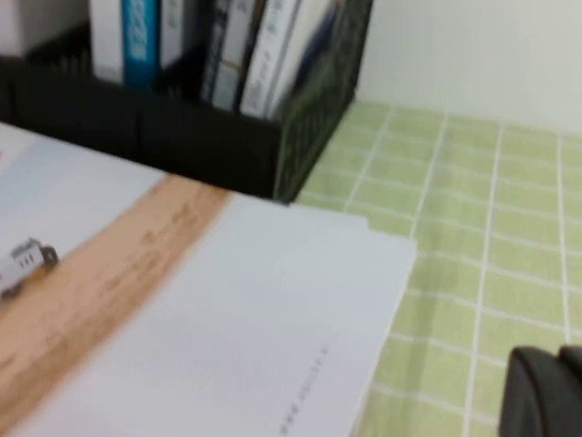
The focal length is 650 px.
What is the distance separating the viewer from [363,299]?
0.31 m

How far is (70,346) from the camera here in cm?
26.9

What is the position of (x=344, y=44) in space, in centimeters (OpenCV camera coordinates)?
(3.8, -12.4, 46.3)

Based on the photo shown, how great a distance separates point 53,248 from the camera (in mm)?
322

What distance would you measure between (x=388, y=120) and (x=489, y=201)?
0.421 ft

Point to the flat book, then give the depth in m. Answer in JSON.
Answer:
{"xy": [167, 312], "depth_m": 0.290}

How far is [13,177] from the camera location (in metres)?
0.36

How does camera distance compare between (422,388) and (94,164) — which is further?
(94,164)

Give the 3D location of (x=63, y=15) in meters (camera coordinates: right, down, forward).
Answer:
(-0.172, -0.153, 0.491)

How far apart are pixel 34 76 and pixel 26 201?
77mm

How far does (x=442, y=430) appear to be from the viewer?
0.29 m

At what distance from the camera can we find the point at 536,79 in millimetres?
535

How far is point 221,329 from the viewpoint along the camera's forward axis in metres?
0.28

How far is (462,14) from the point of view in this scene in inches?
20.55

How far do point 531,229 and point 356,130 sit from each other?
16.4cm

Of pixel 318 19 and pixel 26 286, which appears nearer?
pixel 26 286

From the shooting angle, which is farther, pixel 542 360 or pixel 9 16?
pixel 9 16

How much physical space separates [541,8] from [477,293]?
0.845 feet
